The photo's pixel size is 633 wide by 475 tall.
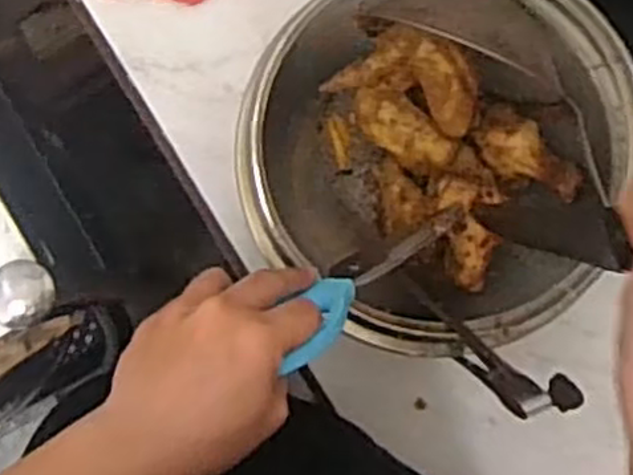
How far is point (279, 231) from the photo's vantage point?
0.528 m

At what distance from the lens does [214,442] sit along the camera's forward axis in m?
0.390

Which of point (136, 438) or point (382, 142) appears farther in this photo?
point (382, 142)

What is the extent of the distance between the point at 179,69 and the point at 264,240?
16.3cm

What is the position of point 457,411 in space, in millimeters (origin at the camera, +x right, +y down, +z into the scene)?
(95, 119, 639)

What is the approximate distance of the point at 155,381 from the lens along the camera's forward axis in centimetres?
39.4

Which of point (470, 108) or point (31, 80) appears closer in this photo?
point (470, 108)

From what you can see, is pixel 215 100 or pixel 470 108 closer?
pixel 470 108

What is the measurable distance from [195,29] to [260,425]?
0.325 metres

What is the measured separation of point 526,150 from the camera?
1.878 ft

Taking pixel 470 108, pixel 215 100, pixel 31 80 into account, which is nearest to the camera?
pixel 470 108

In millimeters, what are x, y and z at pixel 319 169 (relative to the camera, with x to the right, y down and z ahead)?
(1, -47, 609)

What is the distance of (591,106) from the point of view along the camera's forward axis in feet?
1.854

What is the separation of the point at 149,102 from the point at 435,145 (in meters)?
0.205

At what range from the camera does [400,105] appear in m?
0.567

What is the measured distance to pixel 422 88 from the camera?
56.1 cm

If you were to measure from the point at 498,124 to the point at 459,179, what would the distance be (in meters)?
0.047

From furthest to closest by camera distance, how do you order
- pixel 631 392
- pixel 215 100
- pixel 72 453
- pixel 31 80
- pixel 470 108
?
pixel 31 80 > pixel 215 100 > pixel 470 108 > pixel 72 453 > pixel 631 392

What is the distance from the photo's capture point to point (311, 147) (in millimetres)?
604

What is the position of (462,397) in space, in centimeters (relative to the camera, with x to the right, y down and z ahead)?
(9.9, 10.9, 64.0)

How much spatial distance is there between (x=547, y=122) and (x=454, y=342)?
16.0 centimetres

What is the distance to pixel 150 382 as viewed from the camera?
394 millimetres

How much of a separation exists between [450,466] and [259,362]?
278 millimetres
